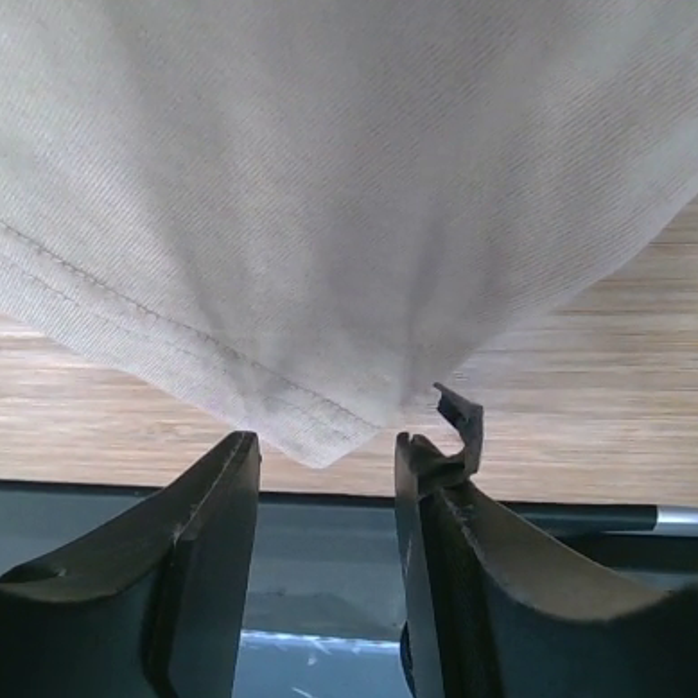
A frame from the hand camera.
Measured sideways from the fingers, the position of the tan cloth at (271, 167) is 7 millimeters left.
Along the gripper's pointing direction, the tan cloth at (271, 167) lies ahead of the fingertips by 9 millimeters.
